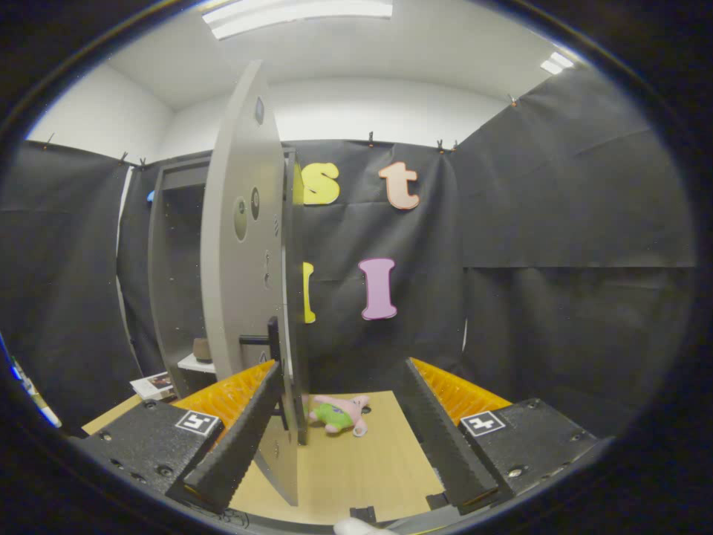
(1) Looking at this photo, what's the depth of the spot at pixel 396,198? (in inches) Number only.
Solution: 43.4
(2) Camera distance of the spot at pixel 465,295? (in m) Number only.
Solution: 1.085
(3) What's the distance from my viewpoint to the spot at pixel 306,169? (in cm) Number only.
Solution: 106.4
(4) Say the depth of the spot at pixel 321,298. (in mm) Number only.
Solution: 1060
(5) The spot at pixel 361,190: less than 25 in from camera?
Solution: no
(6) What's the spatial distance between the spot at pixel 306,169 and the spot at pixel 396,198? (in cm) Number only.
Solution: 46.5
